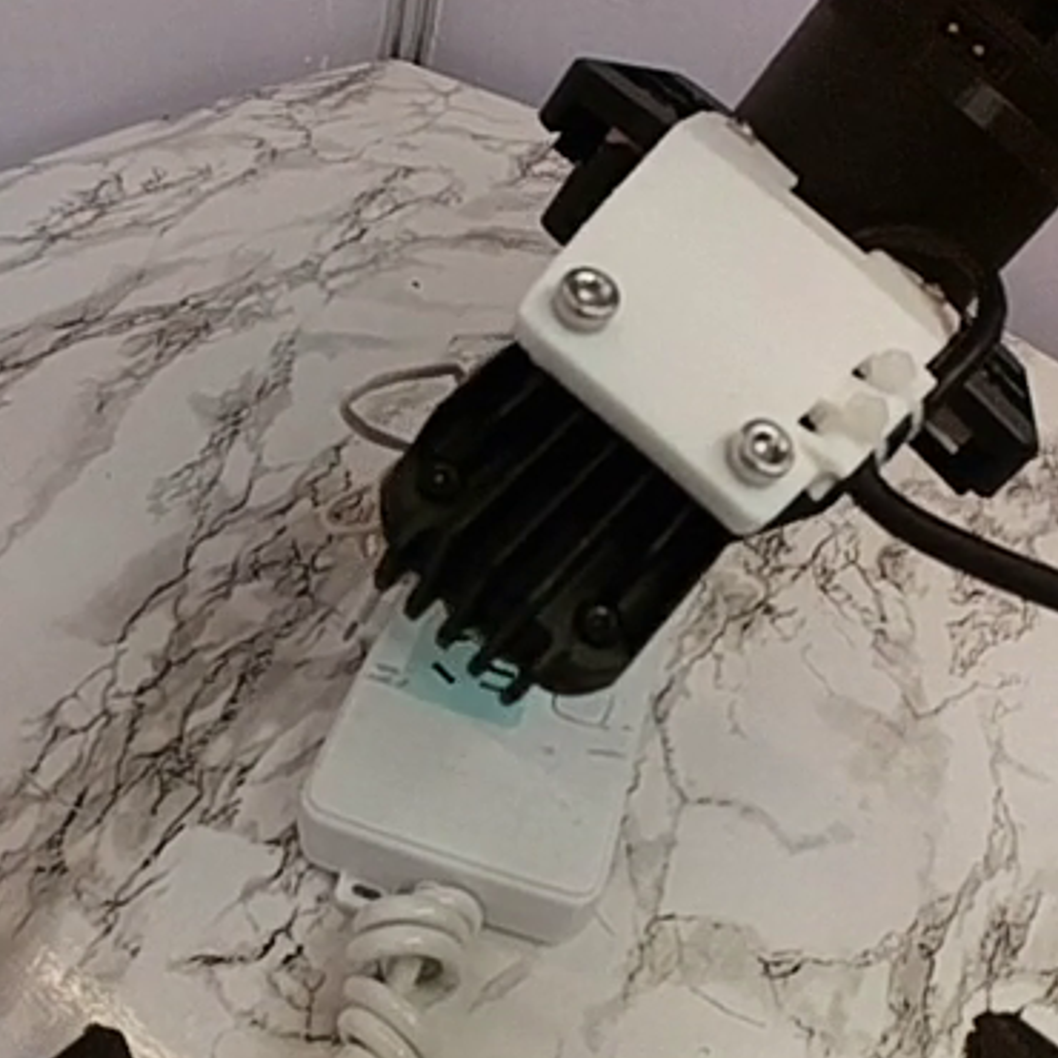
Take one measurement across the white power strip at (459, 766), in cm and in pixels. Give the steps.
Physical span ≈ 7.7 cm
Edge pixels: (331, 740), (625, 800)
Span in pixels = √((625 − 331)² + (800 − 740)²) = 300 px
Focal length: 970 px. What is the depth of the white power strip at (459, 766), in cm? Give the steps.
Depth = focal length × physical span / span in pixels = 970 × 7.7 / 300 = 24.9 cm
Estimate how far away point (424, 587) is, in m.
0.110
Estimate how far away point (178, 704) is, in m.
0.273
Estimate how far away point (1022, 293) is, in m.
0.592
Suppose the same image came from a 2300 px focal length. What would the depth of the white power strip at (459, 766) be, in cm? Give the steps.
Depth = focal length × physical span / span in pixels = 2300 × 7.7 / 300 = 59.0 cm
